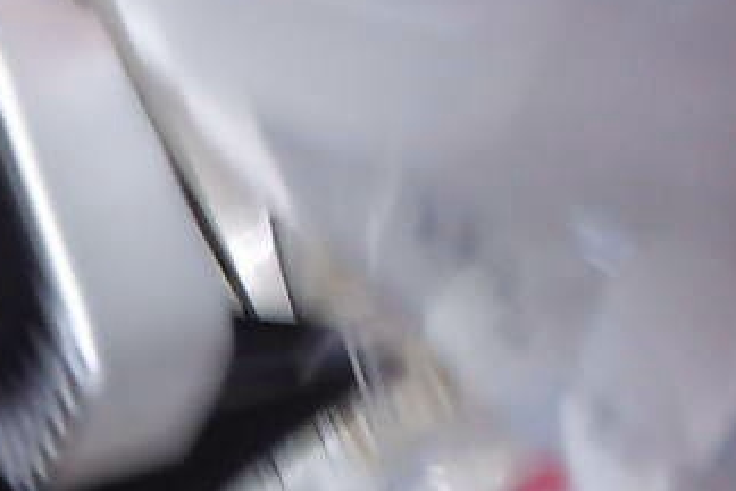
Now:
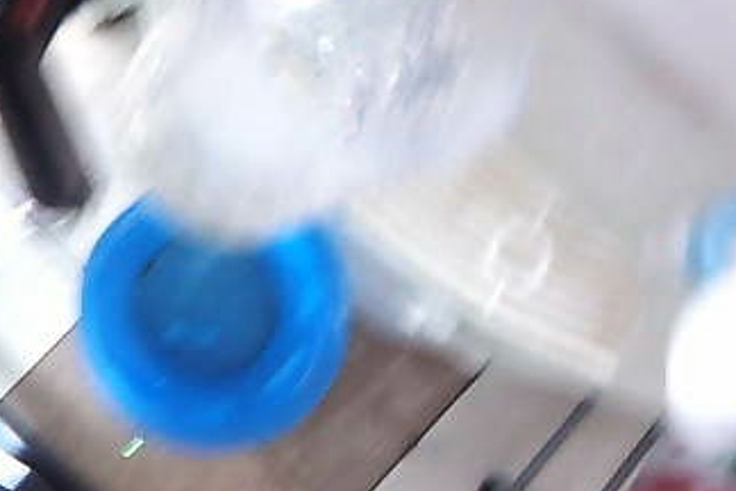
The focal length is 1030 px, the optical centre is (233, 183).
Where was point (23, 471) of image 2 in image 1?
out of view
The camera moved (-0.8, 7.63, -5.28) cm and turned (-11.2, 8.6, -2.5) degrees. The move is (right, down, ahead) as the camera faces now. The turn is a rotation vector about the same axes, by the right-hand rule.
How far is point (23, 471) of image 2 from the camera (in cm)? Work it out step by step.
Same point in image 1: out of view, so can't triangulate
Estimated depth ≈ 83.3 cm
